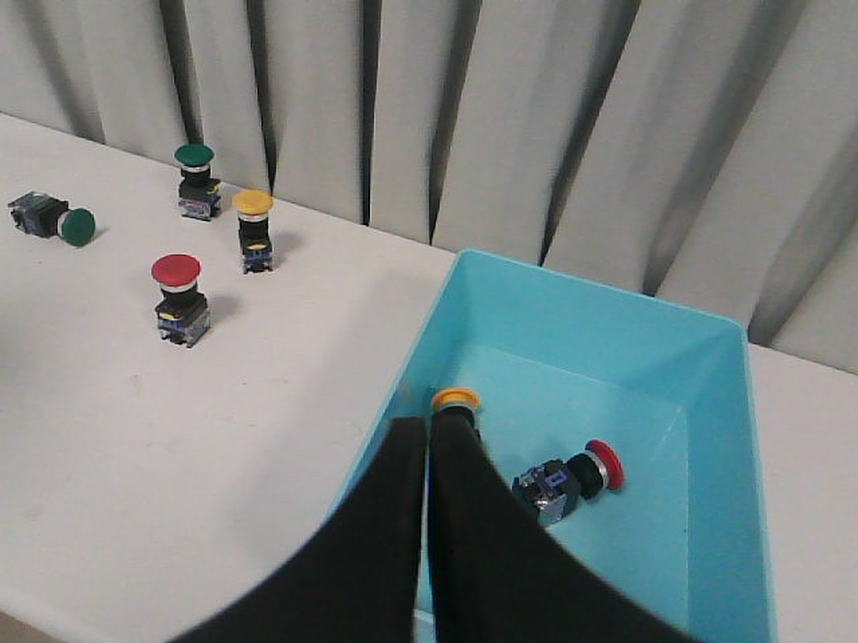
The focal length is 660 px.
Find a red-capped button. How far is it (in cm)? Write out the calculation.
Position in the image: (174, 271)
Endpoints: (152, 271), (200, 271)
Size in pixels = 200 − 152 = 48 px
Actual size ≈ 3.8 cm
Depth = focal length × actual size ÷ size in pixels = 660 × 3.8 ÷ 48 = 52.2 cm
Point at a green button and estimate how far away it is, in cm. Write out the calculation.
Position in the image: (192, 154)
Endpoints: (174, 155), (213, 155)
Size in pixels = 213 − 174 = 39 px
Actual size ≈ 3.9 cm
Depth = focal length × actual size ÷ size in pixels = 660 × 3.9 ÷ 39 = 66.0 cm
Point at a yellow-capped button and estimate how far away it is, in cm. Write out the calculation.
Position in the image: (251, 201)
Endpoints: (232, 202), (272, 202)
Size in pixels = 272 − 232 = 40 px
Actual size ≈ 3.8 cm
Depth = focal length × actual size ÷ size in pixels = 660 × 3.8 ÷ 40 = 62.7 cm
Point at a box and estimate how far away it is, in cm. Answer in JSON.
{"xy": [573, 361], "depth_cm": 61.3}
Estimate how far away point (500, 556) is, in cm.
7.1
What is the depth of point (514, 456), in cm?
53.7
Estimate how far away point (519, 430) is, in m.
0.56
